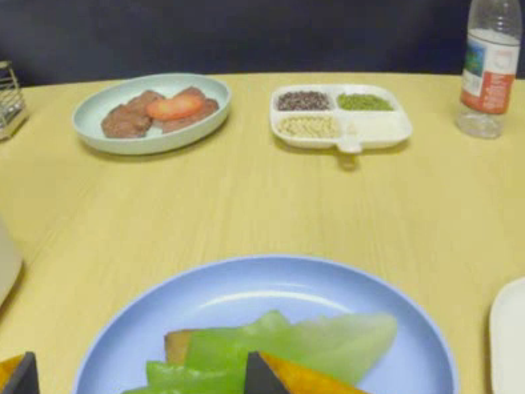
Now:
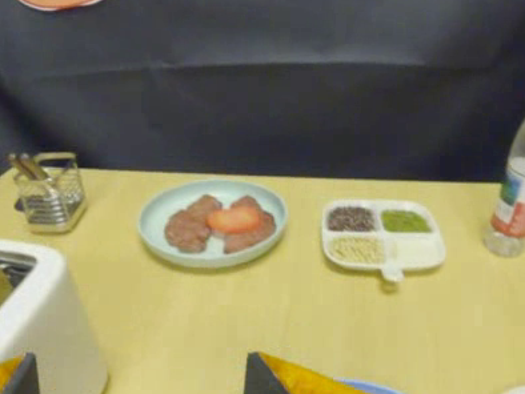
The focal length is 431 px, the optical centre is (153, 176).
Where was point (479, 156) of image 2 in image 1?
[446, 48]
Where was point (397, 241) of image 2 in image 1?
[355, 119]
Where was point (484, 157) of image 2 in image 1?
[451, 49]
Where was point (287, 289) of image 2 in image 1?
[231, 169]
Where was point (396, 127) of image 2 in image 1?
[353, 26]
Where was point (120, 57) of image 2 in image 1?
out of view
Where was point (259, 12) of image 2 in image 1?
out of view
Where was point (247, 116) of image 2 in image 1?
[194, 23]
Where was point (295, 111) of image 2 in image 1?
[243, 14]
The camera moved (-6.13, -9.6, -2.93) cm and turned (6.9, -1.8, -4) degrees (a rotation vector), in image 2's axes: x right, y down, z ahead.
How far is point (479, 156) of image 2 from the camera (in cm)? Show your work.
Match in image 1: (446, 48)
Lens distortion: too large to triangulate
Depth by eye ≈ 68.9 cm
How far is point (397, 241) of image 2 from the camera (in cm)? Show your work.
Match in image 1: (355, 119)
Lens distortion: too large to triangulate
Depth by eye ≈ 47.6 cm
